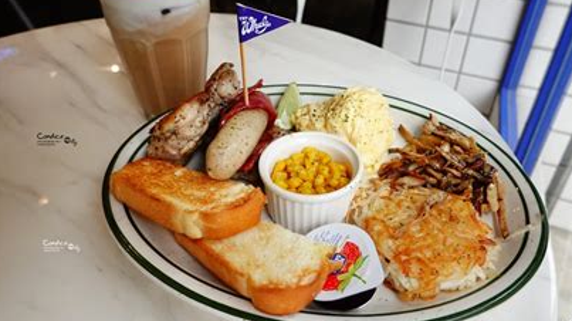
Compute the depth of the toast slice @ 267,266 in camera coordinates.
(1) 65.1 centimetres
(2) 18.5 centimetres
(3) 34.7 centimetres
3
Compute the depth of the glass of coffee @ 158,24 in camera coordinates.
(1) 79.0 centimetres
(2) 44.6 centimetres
2
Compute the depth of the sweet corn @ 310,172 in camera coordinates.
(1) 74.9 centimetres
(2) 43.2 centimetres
2
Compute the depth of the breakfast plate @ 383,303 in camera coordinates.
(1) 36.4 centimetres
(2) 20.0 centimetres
1
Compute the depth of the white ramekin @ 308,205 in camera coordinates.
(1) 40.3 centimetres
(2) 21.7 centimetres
1
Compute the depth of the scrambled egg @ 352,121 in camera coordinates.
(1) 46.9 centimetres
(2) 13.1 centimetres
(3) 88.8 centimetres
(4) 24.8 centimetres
1
